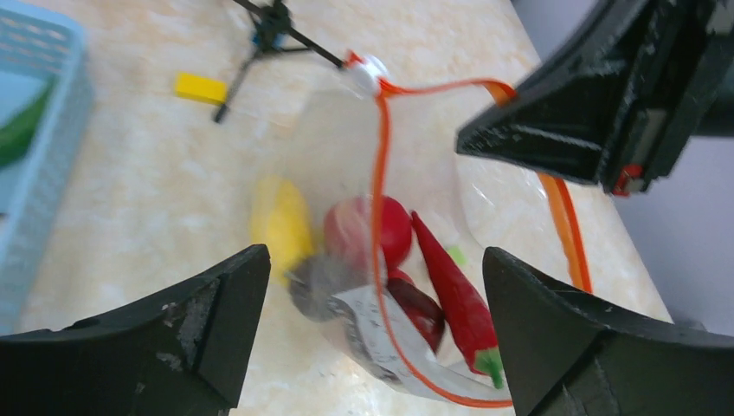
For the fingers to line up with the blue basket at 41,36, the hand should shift 27 centimeters to the left.
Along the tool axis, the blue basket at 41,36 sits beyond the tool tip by 22 centimeters.
